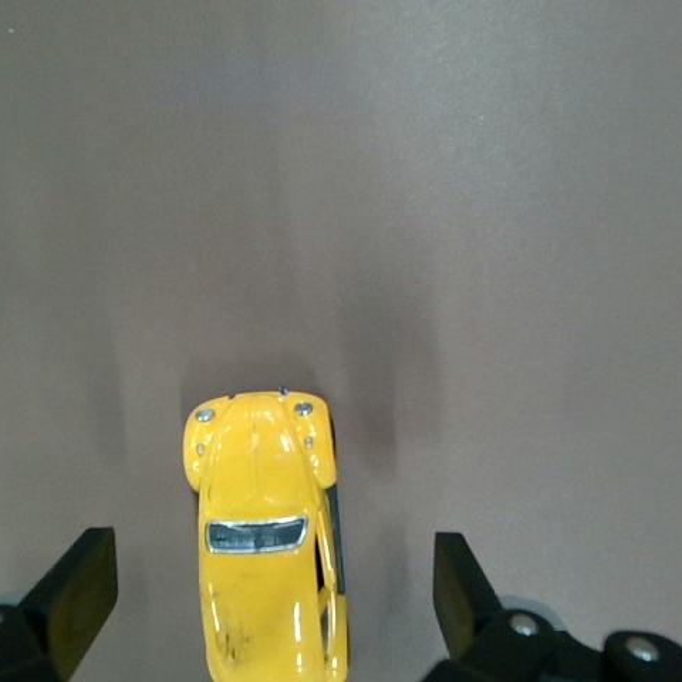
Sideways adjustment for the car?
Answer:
About 0.6 cm left.
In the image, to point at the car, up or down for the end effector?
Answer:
Up, in its own frame.
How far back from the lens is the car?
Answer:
Approximately 16.3 cm.
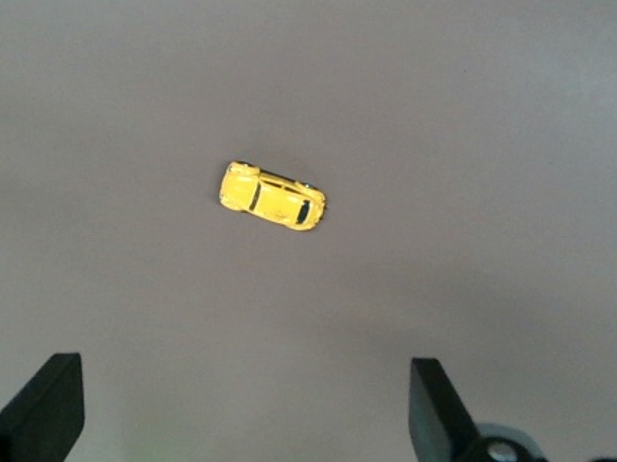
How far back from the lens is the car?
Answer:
Approximately 54.9 cm.
